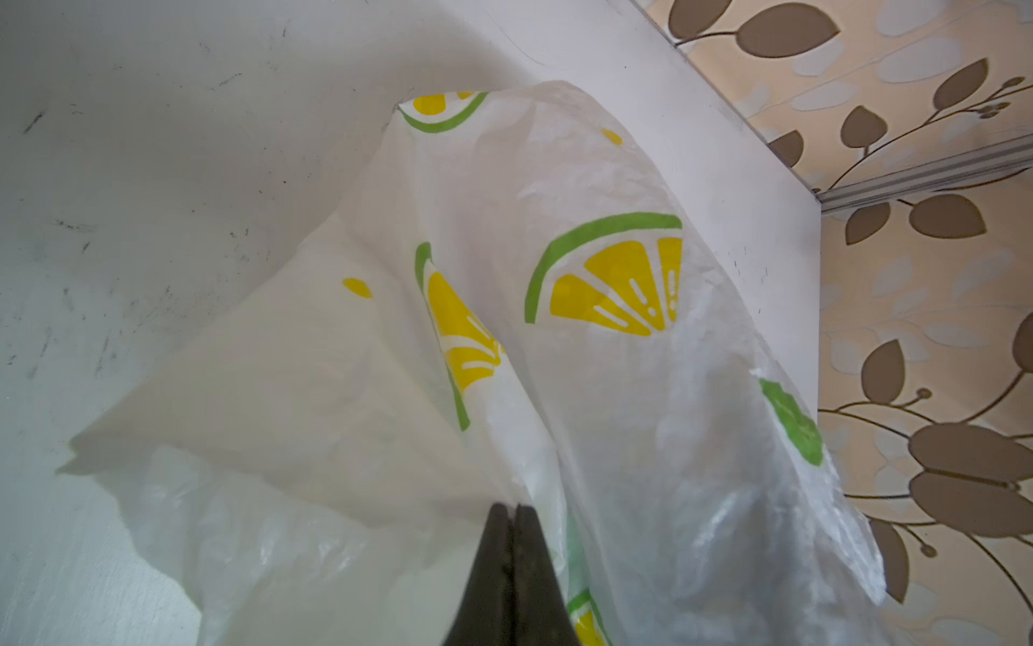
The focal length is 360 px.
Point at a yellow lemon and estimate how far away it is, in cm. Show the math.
Position in the image: (608, 270)
Opposite edges: (598, 324), (611, 216)
Size in the image = √((611 − 598)² + (324 − 216)²) = 109 px
Physical size ≈ 4.5 cm
Distance = focal length × physical size / size in the image = 360 × 4.5 / 109 = 14.9 cm
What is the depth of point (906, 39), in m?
0.437
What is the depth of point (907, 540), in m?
0.586
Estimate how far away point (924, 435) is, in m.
0.594
